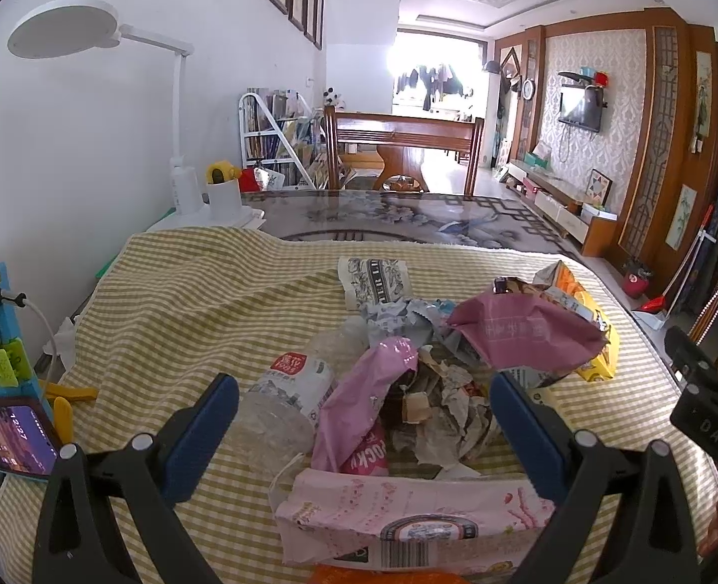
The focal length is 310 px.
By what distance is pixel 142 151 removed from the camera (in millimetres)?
494

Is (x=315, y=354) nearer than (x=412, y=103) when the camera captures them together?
Yes

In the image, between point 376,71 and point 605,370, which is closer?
point 605,370

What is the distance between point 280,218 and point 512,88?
484.9cm

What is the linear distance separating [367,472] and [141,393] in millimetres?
232

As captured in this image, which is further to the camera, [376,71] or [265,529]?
[376,71]

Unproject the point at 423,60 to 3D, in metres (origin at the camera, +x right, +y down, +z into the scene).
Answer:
(1.041, -3.781, 3.924)

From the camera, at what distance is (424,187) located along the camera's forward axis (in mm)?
782

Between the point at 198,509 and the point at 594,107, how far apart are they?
11.998ft

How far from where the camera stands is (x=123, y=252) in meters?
0.372

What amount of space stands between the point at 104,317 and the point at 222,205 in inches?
11.15

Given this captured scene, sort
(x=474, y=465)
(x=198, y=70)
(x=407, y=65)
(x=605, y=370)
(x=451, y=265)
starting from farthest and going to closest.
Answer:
(x=407, y=65), (x=198, y=70), (x=451, y=265), (x=605, y=370), (x=474, y=465)

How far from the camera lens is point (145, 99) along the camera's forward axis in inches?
17.63

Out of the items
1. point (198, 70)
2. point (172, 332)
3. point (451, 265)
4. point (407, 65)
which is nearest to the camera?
point (172, 332)

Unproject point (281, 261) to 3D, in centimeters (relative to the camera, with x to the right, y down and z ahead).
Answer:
(-11.7, -4.6, 45.2)

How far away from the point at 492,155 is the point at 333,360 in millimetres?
5245

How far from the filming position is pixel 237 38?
78.9 centimetres

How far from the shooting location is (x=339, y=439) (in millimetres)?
190

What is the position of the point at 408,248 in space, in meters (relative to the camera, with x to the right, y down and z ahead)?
(0.080, -0.070, 0.489)

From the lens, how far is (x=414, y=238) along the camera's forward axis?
0.527 metres

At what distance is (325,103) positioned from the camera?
3165 mm

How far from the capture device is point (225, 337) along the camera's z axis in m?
0.312

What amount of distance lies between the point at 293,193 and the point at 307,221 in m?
0.193
